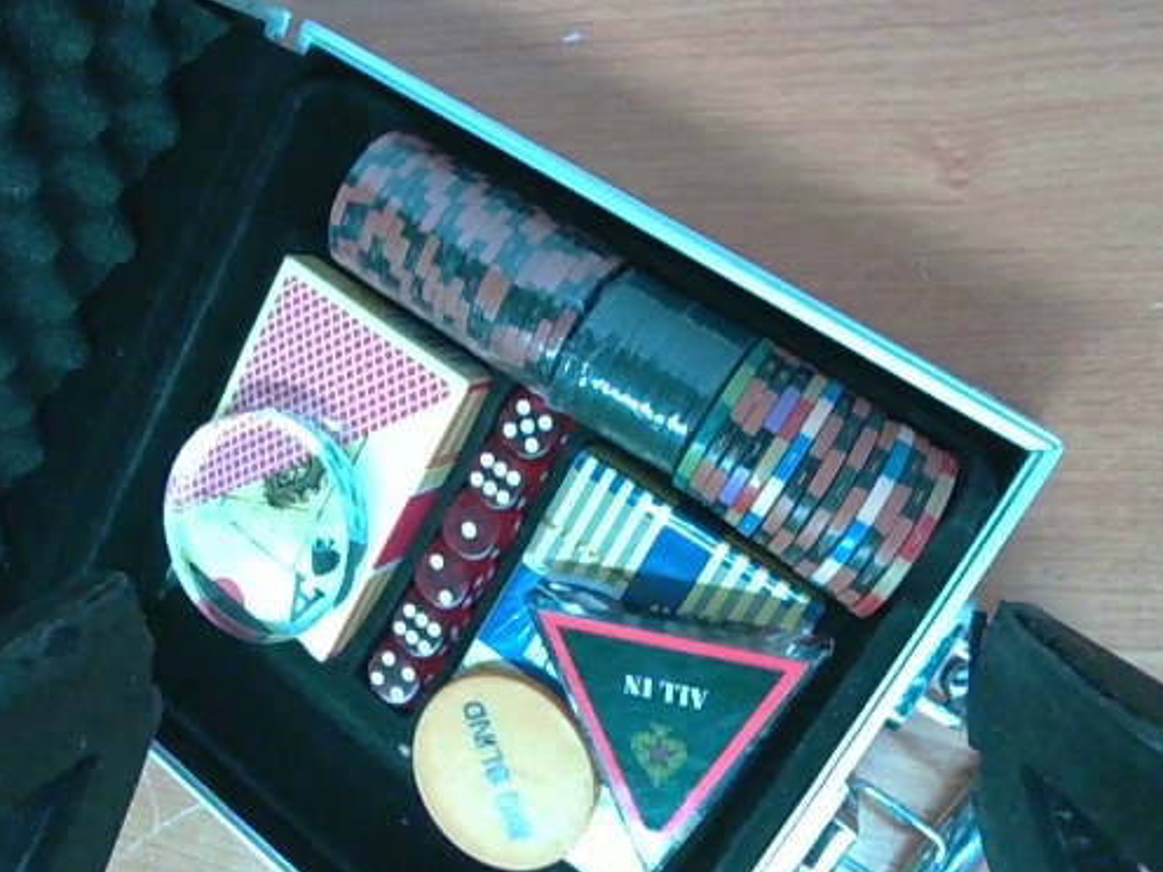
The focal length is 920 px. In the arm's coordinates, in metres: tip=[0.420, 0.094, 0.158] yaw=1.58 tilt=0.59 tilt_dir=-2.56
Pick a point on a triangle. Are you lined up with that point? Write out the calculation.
Triangle: at (678, 699)
Going straight down, the gripper lands at: (740, 471)
Error right in the picture: about -0.014 m
Error up in the picture: about -0.052 m
Picture right, in the arm's axes = (cos(yaw), sin(yaw)) = (cos(1.58), sin(1.58)) = (-0.009, 1.000)
Picture up, in the arm's axes = (-sin(yaw), cos(yaw)) = (-1.000, -0.009)
Move = error right * picture right + error up * picture up = -0.014 * (-0.009, 1.000) + (-0.052) * (-1.000, -0.009) = (0.052, -0.014) m
New position = tip + move = (0.420, 0.094) + (0.052, -0.014) = (0.472, 0.080) m
Distance to move = sqrt(0.052^2 + (-0.014)^2) = 0.054 m
Lined up (within 0.02 m)? 0.054 >= 0.02, so no
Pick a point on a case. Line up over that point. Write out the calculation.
Case: at (73, 153)
Going straight down, the gripper lands at: (740, 471)
Error right in the picture: about -0.152 m
Error up in the picture: about 0.073 m
Picture right, in the arm's axes = (cos(yaw), sin(yaw)) = (cos(1.58), sin(1.58)) = (-0.009, 1.000)
Picture up, in the arm's axes = (-sin(yaw), cos(yaw)) = (-1.000, -0.009)
Move = error right * picture right + error up * picture up = -0.152 * (-0.009, 1.000) + 0.073 * (-1.000, -0.009) = (-0.072, -0.153) m
New position = tip + move = (0.420, 0.094) + (-0.072, -0.153) = (0.348, -0.059) m
Distance to move = sqrt((-0.072)^2 + (-0.153)^2) = 0.169 m
Already lined up (within 0.02 m)? 0.169 >= 0.02, so no
